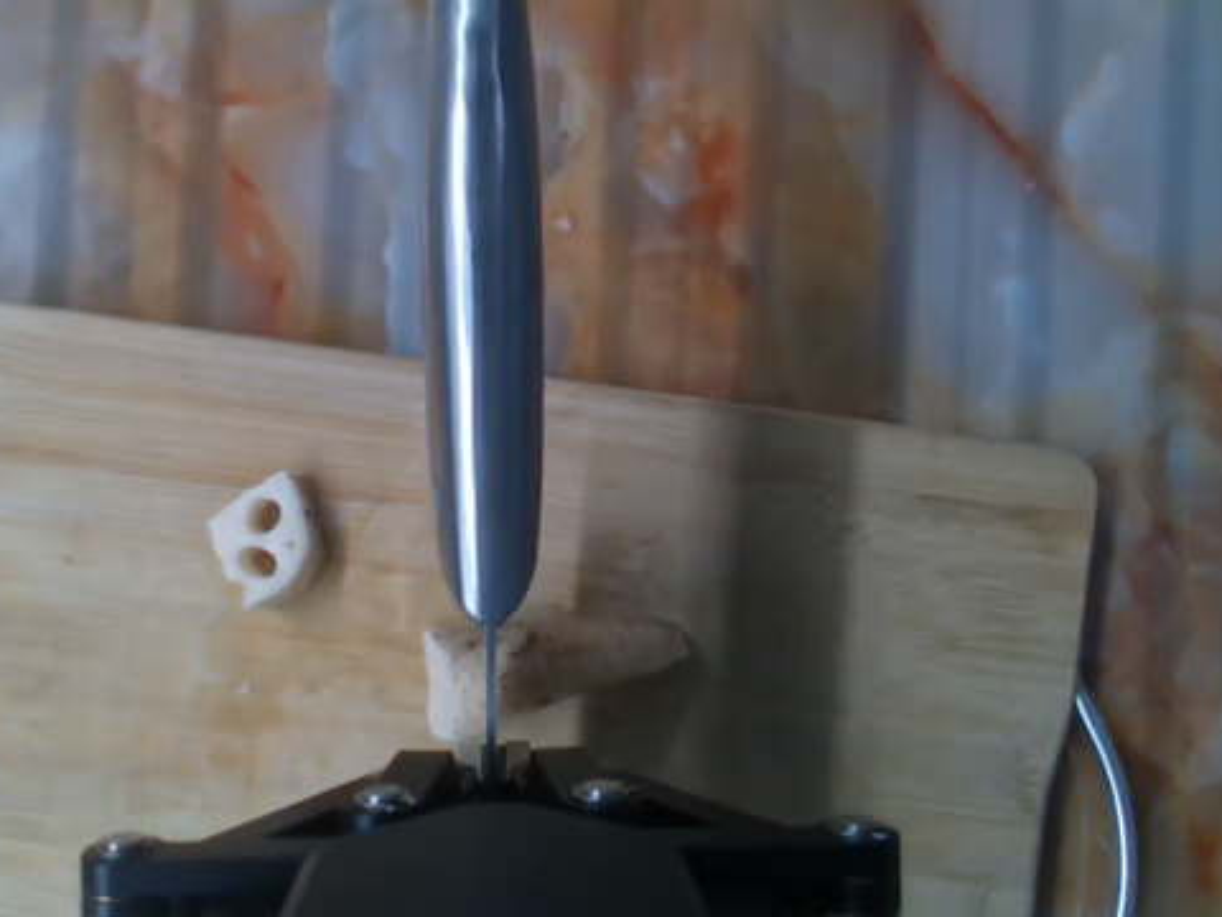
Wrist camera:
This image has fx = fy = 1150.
### For this photo, is the root at (553, 668) or the knife at (484, 332) closer to the camera?
the knife

### Estimate the slice at (266, 541)'s real width, not how big it looks in the image. Report lengths in meters.
0.027 meters

### For this image, determine the depth of the slice at (266, 541). Report lengths in meters.
0.296 meters

### So how far is the knife at (484, 332) from the board at (49, 666)? Report lengths in meters.
0.201 meters

### How far off is the board at (49, 666) from whoever took this picture? Report lengths in meters.
0.305 meters

